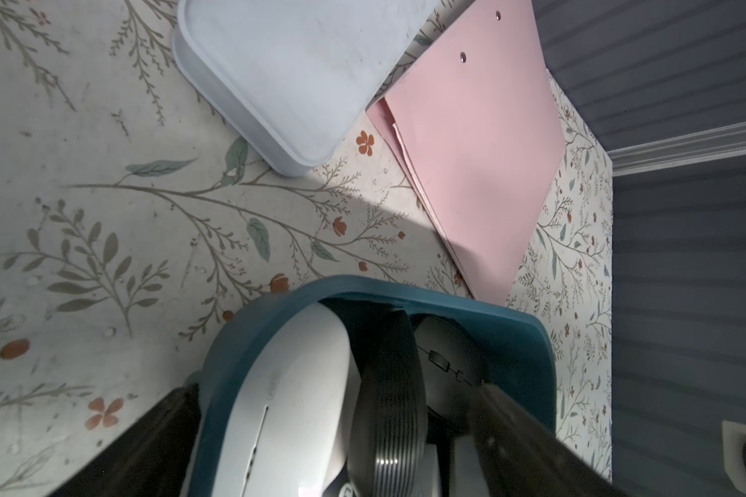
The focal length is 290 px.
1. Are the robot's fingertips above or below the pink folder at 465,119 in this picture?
below
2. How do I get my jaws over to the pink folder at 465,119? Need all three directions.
right: 117 mm, up: 59 mm, forward: 204 mm
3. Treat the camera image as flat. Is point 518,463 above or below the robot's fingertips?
below
